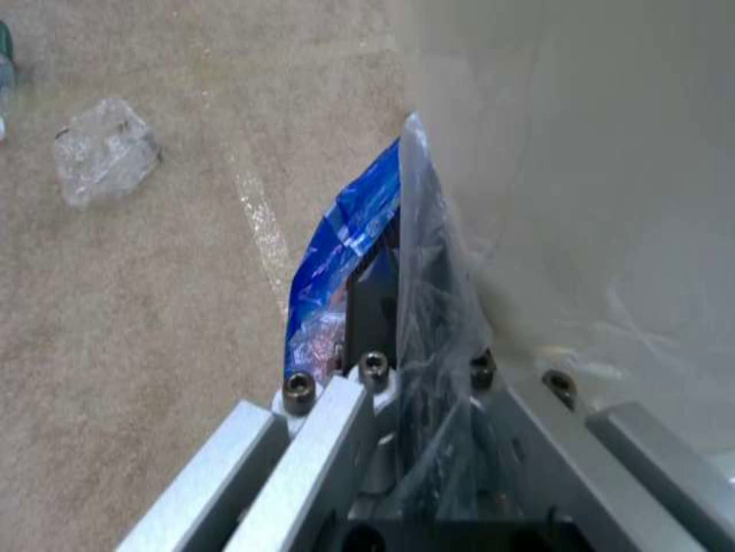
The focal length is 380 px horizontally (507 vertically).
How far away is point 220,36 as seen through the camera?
72.8 cm

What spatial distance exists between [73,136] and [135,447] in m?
0.321

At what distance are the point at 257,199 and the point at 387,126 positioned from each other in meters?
0.284

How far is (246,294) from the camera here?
0.516 m

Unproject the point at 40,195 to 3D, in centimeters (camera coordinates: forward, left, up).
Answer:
(50.4, 44.1, 7.8)

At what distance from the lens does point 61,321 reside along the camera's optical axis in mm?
444

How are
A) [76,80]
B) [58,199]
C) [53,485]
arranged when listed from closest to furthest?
[53,485], [58,199], [76,80]

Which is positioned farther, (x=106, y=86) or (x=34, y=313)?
(x=106, y=86)

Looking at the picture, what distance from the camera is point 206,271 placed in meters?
0.516

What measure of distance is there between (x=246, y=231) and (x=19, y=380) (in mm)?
284

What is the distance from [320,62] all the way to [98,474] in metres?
0.637

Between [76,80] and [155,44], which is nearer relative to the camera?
[76,80]

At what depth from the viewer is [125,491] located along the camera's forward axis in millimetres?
389

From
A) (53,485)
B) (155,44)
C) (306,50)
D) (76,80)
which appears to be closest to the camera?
(53,485)

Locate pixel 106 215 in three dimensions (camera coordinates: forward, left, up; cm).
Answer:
(51.5, 36.0, 6.0)

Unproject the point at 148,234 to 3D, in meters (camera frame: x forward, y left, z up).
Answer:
(0.518, 0.302, 0.040)

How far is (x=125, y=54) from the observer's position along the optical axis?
0.651 meters

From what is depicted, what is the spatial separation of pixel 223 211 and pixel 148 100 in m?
0.215

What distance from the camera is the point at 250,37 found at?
29.50 inches

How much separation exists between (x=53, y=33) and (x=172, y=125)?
9.77 inches

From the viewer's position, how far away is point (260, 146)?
0.635m

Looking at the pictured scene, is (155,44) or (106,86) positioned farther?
(155,44)

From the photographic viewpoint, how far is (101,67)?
0.627 metres
